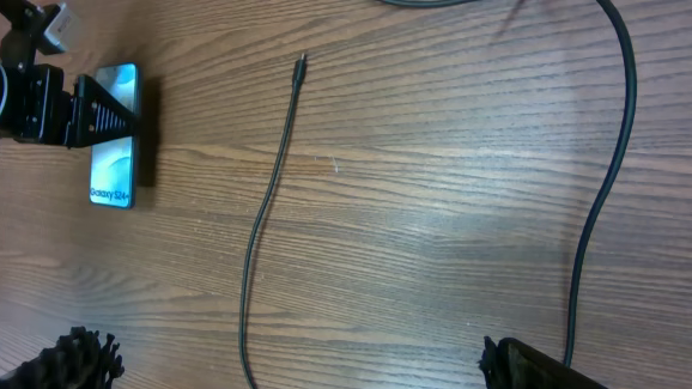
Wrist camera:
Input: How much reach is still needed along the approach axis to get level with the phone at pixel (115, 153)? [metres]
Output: about 0.34 metres
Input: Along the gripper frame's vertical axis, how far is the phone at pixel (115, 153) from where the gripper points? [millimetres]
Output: 46 millimetres down
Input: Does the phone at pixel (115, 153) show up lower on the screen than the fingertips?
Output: no
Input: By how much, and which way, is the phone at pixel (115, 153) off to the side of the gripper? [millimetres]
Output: 212 millimetres to the left
